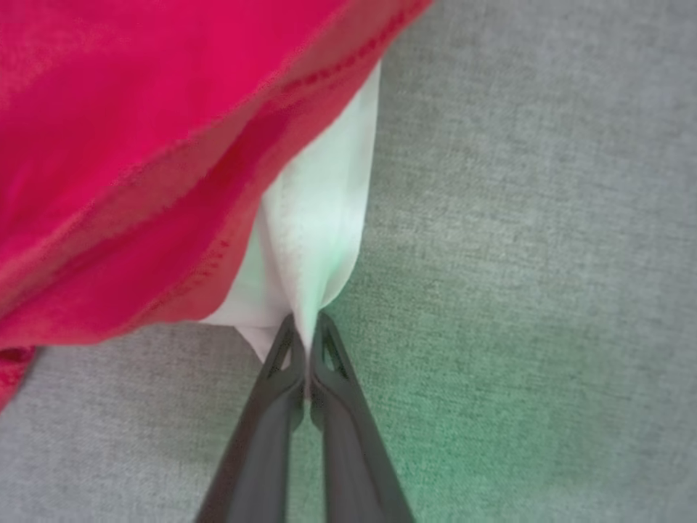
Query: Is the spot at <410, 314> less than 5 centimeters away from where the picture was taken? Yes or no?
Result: No
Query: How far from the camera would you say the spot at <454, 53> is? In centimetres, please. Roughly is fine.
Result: 11
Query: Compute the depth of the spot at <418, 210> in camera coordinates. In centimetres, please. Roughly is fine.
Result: 11
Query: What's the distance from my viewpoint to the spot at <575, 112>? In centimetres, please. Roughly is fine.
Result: 12
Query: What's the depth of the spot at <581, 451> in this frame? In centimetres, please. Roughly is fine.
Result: 12
